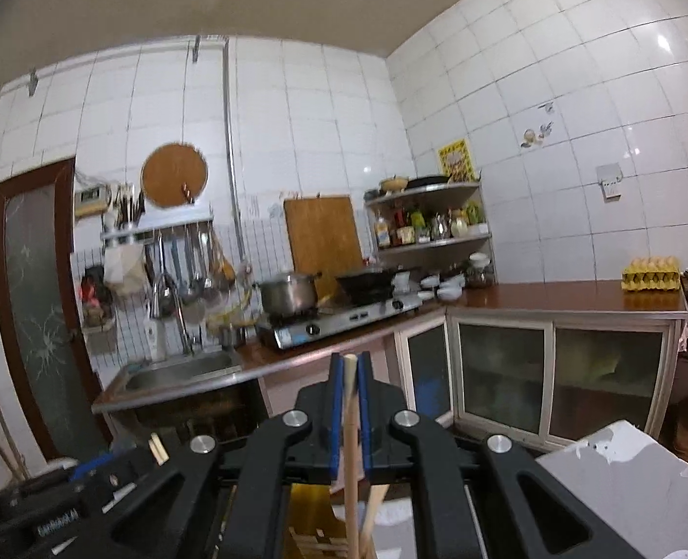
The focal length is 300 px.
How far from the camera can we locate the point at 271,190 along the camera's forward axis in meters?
1.593

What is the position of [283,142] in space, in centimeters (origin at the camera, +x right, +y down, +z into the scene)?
(-36.2, -81.3, 163.3)

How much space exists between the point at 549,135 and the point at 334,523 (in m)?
1.784

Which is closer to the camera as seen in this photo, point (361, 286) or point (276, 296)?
point (276, 296)

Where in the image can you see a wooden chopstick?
(350, 449)

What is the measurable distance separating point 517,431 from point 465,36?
2.340 meters

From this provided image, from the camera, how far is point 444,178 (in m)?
1.712

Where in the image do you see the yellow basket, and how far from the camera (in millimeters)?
[309,536], 163 millimeters

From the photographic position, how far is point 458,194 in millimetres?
1761

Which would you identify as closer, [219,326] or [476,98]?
[219,326]

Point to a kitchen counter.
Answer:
(542,296)

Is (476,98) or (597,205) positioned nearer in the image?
(597,205)

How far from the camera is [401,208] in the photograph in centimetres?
181.9

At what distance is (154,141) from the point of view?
1.264 m

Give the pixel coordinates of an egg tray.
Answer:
[650, 278]

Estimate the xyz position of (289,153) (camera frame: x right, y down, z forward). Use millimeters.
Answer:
(-323, -744, 1654)

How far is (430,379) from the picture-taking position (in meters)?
1.348

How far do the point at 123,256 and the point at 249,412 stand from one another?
0.876 metres

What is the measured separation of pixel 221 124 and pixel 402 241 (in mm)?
1287

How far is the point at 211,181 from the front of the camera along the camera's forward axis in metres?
1.429

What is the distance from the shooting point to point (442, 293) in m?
1.515
